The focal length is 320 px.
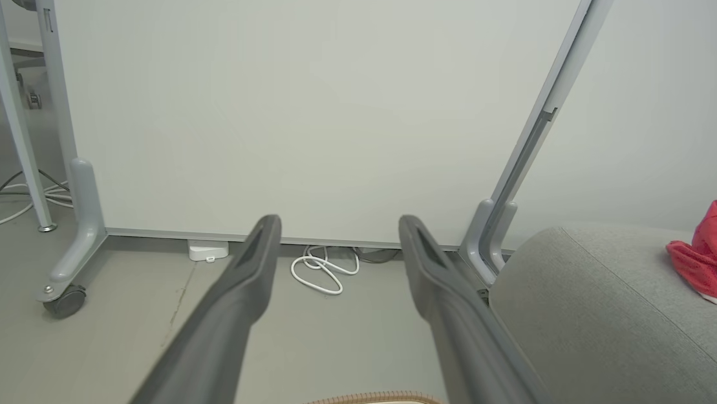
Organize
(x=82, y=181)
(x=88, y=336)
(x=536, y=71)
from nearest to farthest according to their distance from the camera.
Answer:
(x=88, y=336) → (x=82, y=181) → (x=536, y=71)

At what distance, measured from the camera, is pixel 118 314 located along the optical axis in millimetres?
589

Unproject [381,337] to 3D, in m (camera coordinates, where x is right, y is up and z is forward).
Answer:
(0.049, -0.293, 0.682)

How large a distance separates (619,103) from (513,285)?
1.791 feet

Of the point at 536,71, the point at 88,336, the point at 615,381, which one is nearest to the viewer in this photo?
the point at 615,381

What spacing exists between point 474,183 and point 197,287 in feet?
2.322

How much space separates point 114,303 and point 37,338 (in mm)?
126

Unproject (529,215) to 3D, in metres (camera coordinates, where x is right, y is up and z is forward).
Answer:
(0.494, -0.040, 0.917)

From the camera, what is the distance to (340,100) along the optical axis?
64.0 cm

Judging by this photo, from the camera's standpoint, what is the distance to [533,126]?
2.515 feet

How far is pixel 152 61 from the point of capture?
21.14 inches

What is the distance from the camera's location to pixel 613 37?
0.679 m

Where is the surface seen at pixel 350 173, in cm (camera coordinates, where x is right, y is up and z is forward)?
(-1.8, 6.5, 73.1)

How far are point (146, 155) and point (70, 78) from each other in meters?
0.175

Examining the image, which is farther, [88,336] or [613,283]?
[88,336]

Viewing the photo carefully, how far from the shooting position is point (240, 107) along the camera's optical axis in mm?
607

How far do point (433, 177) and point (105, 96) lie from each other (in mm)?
697

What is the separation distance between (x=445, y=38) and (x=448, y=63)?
4.7 cm

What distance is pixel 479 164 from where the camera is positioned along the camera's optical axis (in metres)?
0.788

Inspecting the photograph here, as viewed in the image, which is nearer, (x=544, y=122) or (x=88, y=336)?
(x=88, y=336)

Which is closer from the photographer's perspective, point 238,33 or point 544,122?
point 238,33

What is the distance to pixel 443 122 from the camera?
0.710 m

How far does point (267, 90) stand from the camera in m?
0.601
